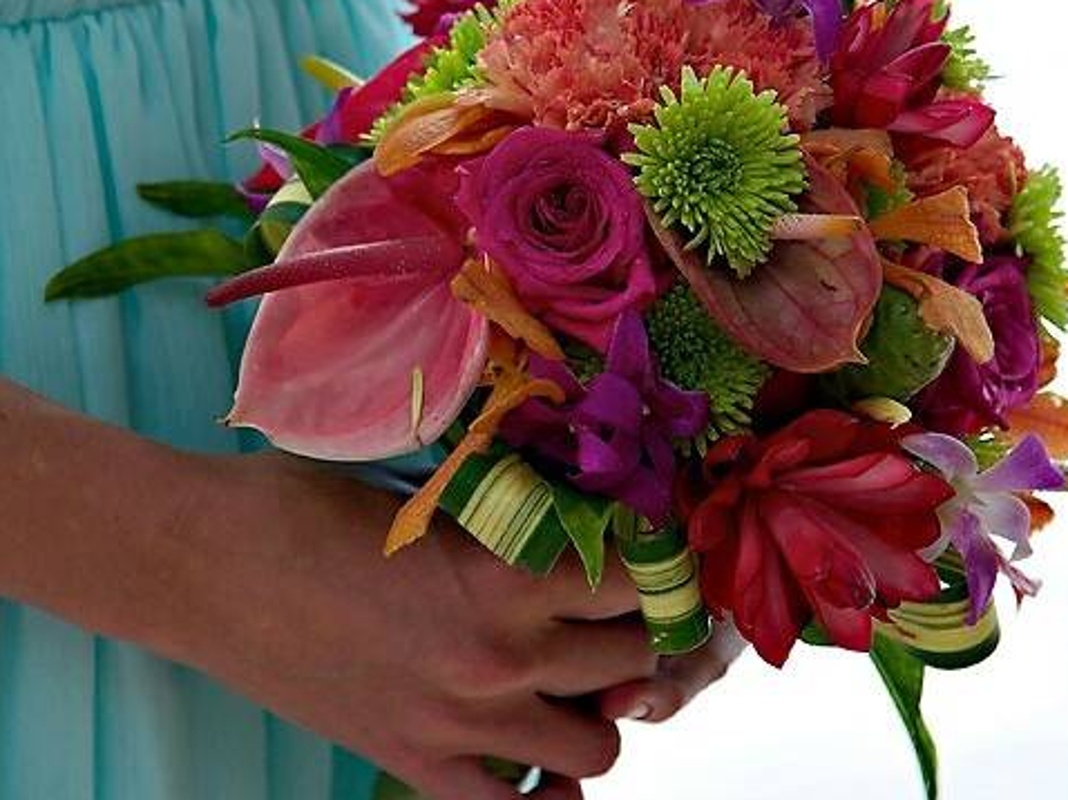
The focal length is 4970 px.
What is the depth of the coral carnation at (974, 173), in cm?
119.9
